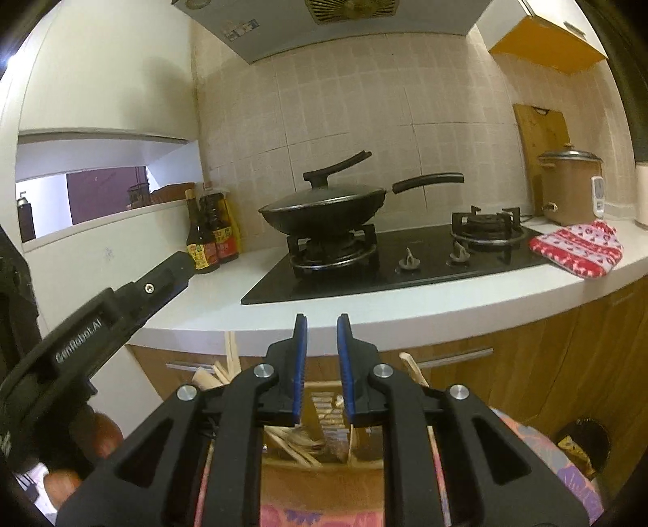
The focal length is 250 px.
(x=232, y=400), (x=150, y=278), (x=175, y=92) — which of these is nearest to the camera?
(x=232, y=400)

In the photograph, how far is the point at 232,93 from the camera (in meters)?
0.772

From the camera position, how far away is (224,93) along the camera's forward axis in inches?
30.44

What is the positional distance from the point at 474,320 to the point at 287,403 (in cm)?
31.2

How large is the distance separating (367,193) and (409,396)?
470mm

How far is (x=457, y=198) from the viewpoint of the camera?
779 mm

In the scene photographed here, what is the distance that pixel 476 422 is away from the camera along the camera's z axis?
2.08 inches

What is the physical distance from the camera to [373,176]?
809 millimetres

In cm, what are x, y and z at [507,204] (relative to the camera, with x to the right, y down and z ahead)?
(70.8, -22.5, 74.3)

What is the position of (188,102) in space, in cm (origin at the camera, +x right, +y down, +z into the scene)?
(-54.8, -65.4, 74.2)

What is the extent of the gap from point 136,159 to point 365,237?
95.4 cm

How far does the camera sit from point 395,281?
39.9 cm

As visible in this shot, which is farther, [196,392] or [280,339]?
[280,339]

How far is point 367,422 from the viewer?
0.066 meters

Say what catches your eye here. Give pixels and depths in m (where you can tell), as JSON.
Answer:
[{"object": "lidded wok", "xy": [324, 211], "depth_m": 0.484}, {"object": "floral cloth", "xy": [546, 458]}, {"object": "sauce bottles", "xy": [211, 239], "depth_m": 0.736}, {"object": "wooden utensil organizer", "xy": [324, 458]}]

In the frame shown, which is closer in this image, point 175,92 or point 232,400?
point 232,400

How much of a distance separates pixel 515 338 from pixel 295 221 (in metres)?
0.479

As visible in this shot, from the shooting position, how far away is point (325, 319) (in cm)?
34.2
